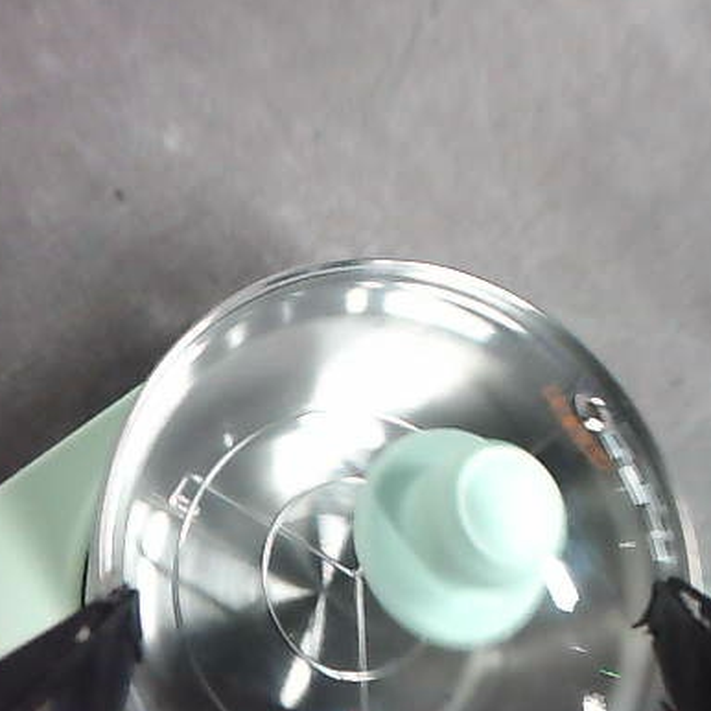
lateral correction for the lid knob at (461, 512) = Right
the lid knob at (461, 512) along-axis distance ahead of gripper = 45 millimeters
